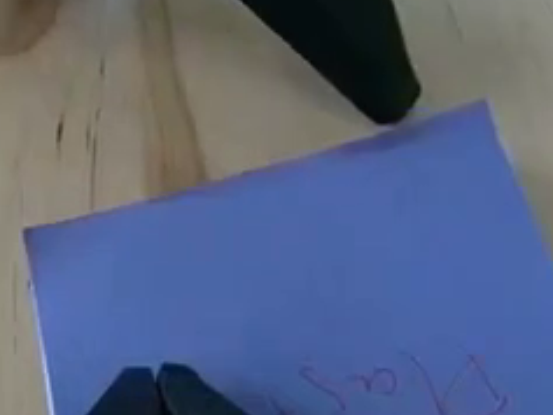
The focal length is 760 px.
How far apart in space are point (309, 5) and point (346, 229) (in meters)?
0.035

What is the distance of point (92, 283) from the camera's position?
0.119m

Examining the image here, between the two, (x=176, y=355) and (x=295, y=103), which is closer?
(x=176, y=355)

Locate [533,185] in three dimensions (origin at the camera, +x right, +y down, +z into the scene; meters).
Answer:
(0.041, -0.003, 0.138)

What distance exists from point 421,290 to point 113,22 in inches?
3.07

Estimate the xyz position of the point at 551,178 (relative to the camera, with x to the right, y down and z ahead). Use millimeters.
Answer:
(44, -4, 139)

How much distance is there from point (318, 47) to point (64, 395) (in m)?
0.066

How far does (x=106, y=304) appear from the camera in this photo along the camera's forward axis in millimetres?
118

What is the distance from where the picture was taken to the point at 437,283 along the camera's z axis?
12.6 centimetres

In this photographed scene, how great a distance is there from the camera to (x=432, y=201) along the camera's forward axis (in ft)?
0.436

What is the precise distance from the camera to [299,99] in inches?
5.66

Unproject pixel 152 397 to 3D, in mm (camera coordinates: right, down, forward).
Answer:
(-15, 23, 91)

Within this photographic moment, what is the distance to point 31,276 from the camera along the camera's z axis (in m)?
0.119

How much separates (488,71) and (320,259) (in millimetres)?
50

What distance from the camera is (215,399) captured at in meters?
0.092

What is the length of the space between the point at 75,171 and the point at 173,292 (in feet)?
0.100

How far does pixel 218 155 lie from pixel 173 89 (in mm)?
17

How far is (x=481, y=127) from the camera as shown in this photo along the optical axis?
0.461 feet

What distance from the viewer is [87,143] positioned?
0.136 meters

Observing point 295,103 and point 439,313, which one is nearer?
point 439,313

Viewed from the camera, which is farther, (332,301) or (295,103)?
(295,103)
